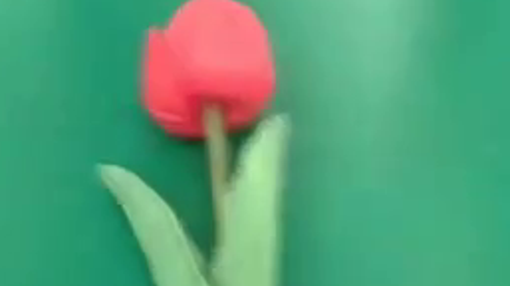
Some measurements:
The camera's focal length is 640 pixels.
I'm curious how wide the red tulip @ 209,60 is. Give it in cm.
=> 3.7 cm
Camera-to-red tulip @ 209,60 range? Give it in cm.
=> 17.8 cm
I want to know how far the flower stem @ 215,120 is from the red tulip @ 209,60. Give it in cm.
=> 1.7 cm
